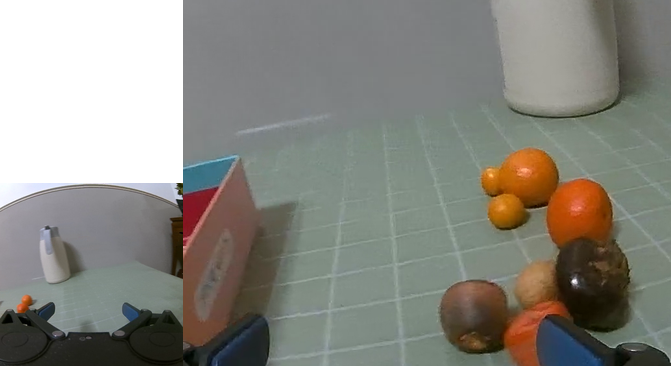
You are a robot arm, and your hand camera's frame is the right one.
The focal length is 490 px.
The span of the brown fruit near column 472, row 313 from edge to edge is 3.0 centimeters.
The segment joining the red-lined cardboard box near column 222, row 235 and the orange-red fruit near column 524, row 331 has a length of 18.0 centimeters.
